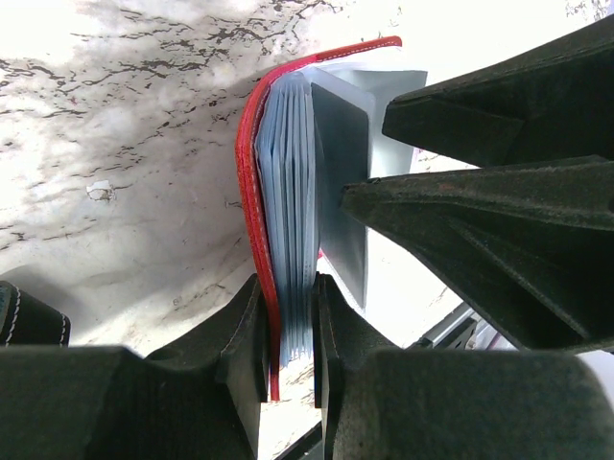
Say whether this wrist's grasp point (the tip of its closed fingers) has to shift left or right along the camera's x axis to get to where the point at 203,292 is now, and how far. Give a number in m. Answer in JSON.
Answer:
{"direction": "left", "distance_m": 0.040}

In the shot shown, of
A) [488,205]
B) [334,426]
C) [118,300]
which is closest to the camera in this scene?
[334,426]

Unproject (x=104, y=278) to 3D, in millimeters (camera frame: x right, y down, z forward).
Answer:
(-74, 16, 133)

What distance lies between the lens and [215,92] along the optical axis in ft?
0.449

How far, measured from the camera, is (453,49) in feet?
0.754

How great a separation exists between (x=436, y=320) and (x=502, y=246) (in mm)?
297

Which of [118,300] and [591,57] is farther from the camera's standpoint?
[118,300]

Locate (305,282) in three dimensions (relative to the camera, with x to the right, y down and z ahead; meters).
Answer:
(-0.002, 0.015, 0.119)

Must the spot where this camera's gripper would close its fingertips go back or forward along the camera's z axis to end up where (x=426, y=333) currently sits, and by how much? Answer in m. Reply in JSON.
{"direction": "forward", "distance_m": 0.224}

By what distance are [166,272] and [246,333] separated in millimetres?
77

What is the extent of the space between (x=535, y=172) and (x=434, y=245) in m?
0.041

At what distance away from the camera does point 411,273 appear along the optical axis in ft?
0.984

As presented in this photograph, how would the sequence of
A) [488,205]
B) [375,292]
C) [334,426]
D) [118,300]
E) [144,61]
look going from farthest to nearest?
1. [375,292]
2. [118,300]
3. [144,61]
4. [488,205]
5. [334,426]

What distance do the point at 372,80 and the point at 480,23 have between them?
129mm

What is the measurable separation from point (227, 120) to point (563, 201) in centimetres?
11.4

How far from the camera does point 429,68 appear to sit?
0.220 metres

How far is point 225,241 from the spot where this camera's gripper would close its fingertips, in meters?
0.037

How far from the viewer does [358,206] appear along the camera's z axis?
121 millimetres

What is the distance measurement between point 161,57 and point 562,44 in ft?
0.398

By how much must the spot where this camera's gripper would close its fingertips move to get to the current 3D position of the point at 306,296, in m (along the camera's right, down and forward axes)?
(0.006, 0.001, -0.026)

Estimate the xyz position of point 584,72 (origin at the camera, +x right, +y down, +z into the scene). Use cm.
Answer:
(7.6, -4.5, 10.3)

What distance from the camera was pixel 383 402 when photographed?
33 mm

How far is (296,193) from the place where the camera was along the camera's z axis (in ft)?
0.331

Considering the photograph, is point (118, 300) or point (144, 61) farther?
point (118, 300)

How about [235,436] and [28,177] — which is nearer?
[235,436]

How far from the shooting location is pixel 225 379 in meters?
0.064

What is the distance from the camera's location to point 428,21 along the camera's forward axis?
8.05 inches
